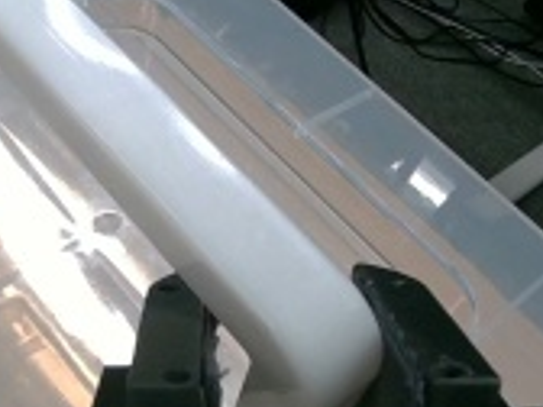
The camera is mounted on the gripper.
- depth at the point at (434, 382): 0.08 metres.
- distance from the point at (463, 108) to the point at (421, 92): 0.10 metres.
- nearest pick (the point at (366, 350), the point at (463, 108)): The point at (366, 350).
